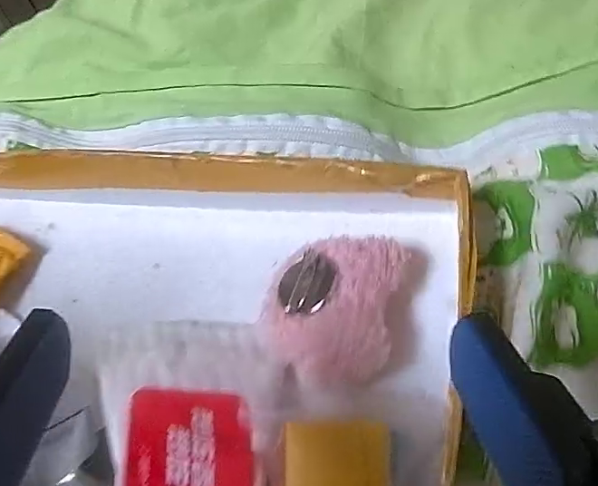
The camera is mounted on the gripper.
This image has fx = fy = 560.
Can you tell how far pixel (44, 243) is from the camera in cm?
about 26.7 cm
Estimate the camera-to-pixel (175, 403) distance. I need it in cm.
about 17.5 cm
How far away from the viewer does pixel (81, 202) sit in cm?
about 27.0 cm
